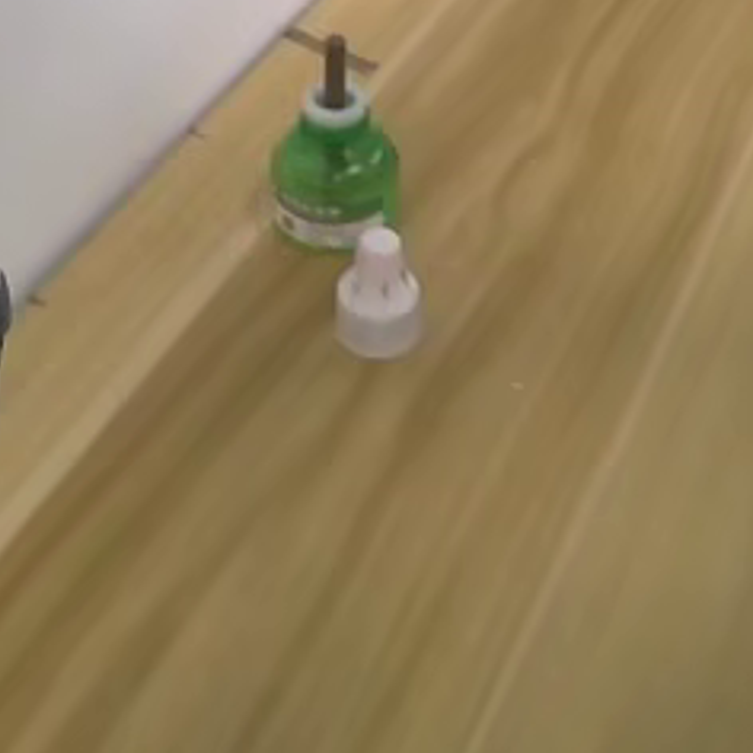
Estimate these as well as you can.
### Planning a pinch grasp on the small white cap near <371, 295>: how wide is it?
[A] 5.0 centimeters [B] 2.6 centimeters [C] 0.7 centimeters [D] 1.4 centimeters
B

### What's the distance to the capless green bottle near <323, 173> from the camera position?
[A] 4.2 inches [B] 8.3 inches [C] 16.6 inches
C

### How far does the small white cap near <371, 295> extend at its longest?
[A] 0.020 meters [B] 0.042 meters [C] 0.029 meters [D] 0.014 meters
B

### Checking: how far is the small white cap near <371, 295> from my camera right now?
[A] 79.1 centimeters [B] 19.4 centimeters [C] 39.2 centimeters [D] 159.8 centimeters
C

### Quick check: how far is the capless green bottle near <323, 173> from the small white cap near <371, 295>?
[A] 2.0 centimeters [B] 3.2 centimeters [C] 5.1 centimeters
C

